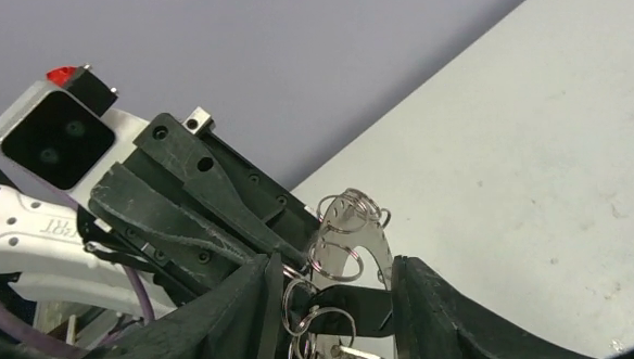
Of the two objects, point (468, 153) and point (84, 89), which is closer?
point (84, 89)

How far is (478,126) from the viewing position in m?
0.615

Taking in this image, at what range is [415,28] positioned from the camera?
699mm

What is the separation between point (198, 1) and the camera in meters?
0.586

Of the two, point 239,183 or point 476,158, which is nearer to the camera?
point 239,183

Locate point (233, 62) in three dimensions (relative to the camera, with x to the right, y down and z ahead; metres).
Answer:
(-0.109, -0.155, 0.642)

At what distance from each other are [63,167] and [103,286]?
22.7 cm

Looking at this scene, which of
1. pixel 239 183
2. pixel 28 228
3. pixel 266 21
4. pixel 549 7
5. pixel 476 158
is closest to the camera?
pixel 239 183

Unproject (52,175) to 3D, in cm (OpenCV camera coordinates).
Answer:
(-13.3, -0.2, 24.4)

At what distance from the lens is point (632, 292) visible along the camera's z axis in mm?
396

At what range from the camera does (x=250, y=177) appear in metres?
0.249

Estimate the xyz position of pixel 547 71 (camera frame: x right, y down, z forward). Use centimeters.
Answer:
(30.1, -14.2, 60.3)

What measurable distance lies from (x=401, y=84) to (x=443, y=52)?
82 millimetres

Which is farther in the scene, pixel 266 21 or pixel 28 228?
pixel 266 21

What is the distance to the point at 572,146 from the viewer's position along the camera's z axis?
0.516m

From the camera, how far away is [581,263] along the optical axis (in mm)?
436

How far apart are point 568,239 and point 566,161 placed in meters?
0.099

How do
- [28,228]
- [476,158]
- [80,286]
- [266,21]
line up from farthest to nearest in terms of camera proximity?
[266,21], [476,158], [80,286], [28,228]

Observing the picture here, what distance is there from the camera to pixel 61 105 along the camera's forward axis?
0.235m

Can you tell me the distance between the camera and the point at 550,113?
1.836 feet

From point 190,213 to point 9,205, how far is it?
0.923 feet

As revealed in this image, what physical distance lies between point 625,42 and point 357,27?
0.341m

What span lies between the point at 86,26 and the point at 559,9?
617 millimetres
